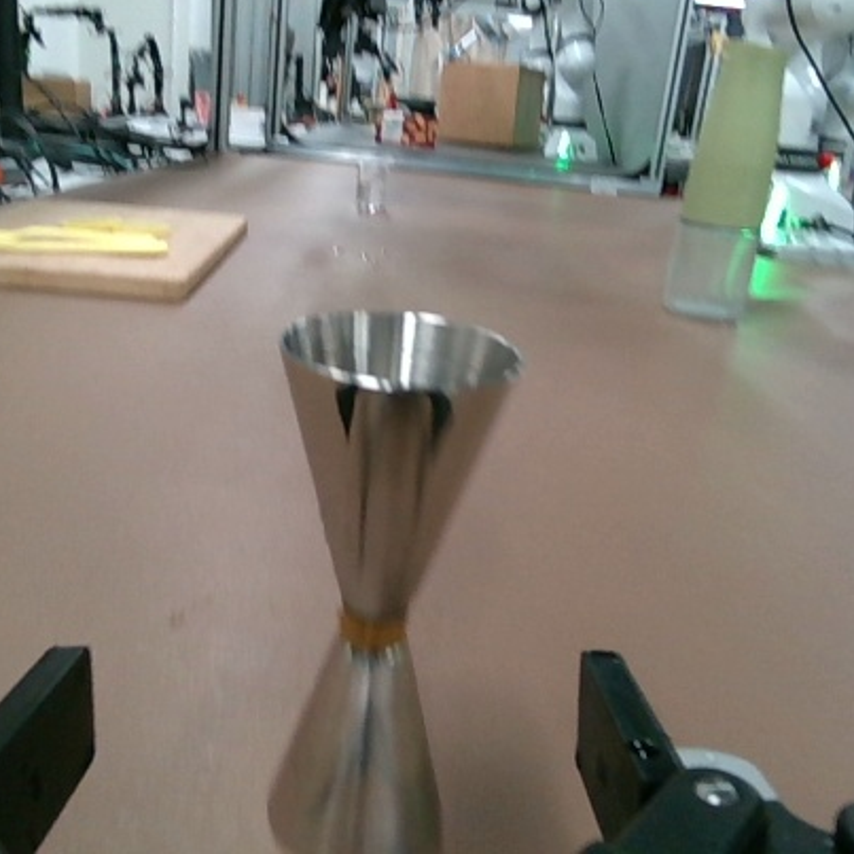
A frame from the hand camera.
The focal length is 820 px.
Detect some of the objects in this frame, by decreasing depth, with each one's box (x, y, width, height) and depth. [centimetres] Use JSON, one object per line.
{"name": "clear glass cup", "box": [663, 220, 96, 102], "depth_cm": 71.0}
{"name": "green cylinder", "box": [682, 40, 104, 189], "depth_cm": 68.4}
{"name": "silver metal jigger", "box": [269, 312, 252, 542], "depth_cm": 14.9}

